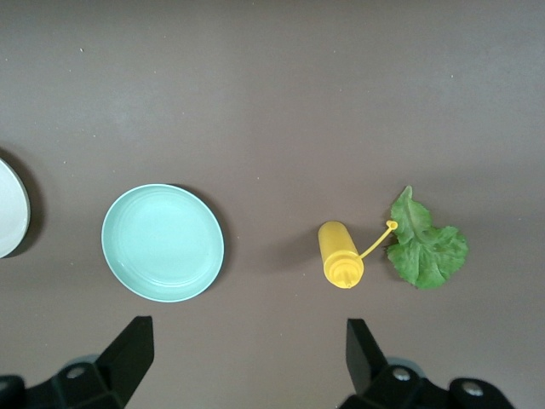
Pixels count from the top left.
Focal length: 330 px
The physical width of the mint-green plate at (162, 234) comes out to 0.197 meters.
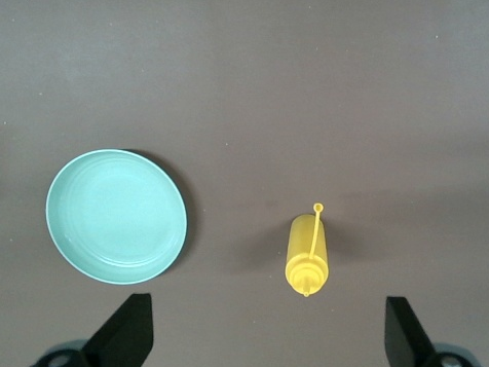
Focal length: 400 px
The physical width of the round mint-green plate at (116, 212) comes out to 0.198 meters.
